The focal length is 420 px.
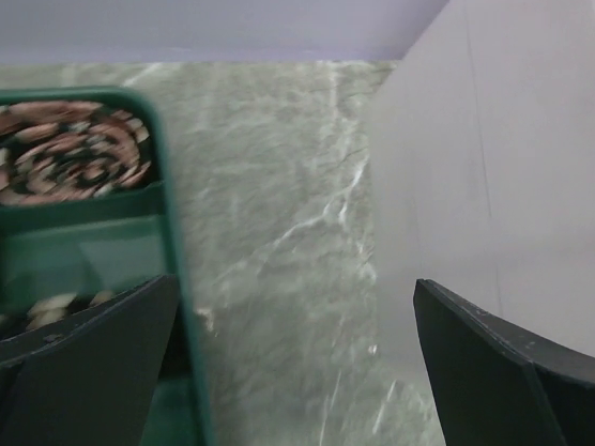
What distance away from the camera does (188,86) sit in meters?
0.367

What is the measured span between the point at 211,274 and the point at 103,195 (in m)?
0.106

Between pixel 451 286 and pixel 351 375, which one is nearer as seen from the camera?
pixel 451 286

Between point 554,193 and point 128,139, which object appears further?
point 128,139

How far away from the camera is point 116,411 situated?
0.343 ft

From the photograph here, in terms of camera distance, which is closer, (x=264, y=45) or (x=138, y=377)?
(x=138, y=377)

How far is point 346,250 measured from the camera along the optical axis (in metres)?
0.367

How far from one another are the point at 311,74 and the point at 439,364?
0.336 metres

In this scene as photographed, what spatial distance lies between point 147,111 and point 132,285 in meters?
0.131

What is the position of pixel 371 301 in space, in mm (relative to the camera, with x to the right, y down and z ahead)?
(65, 68, 362)

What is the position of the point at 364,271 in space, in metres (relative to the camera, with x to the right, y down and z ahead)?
(0.059, 0.042, 0.366)

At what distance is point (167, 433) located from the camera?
29.6cm

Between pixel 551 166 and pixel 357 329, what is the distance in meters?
0.212

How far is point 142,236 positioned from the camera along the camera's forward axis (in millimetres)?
326

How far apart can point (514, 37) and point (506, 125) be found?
0.045 metres

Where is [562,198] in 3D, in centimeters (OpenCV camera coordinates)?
(11.8, -1.1, 18.1)

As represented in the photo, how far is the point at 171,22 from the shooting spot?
1.112 feet

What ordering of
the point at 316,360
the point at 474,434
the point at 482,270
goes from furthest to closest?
the point at 316,360
the point at 482,270
the point at 474,434

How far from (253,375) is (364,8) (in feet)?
1.041

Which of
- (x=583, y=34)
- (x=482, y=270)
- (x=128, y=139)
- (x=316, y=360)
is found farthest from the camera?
(x=316, y=360)

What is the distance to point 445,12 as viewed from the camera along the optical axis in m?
0.279

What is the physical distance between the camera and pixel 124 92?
26.4cm

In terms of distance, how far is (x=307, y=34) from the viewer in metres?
0.379
